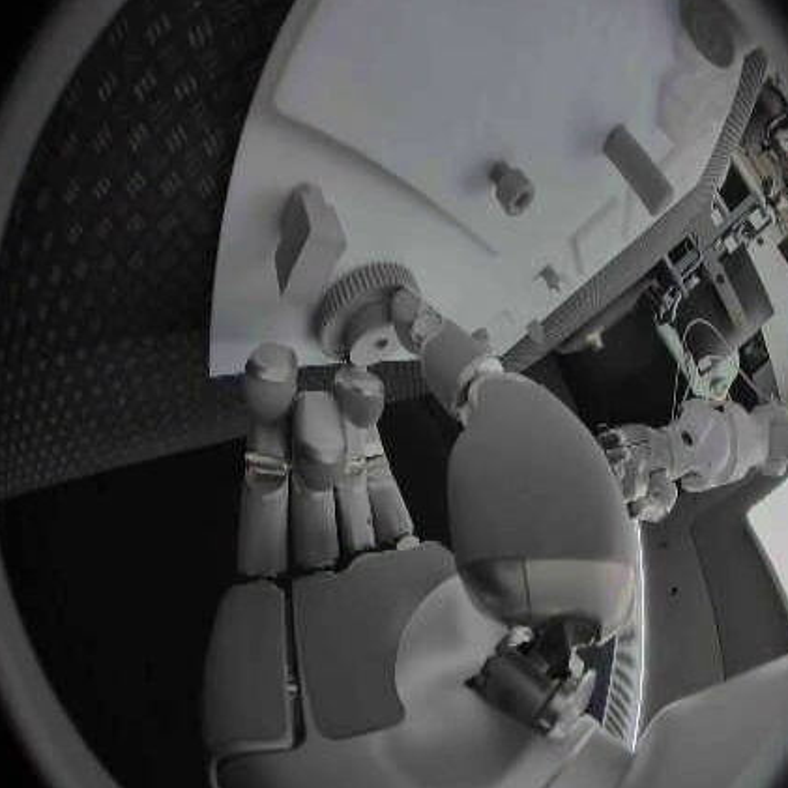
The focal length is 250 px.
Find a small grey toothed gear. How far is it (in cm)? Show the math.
Position in the image: (365, 287)
Edge pixels: (318, 337), (403, 266)
Apparent size = √((403 − 318)² + (337 − 266)²) = 111 px
Real size ≈ 4.9 cm
Depth = focal length × real size ÷ apparent size = 250 × 4.9 ÷ 111 = 11.0 cm
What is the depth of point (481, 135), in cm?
6.3
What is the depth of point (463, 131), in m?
0.06
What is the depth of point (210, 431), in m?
0.15
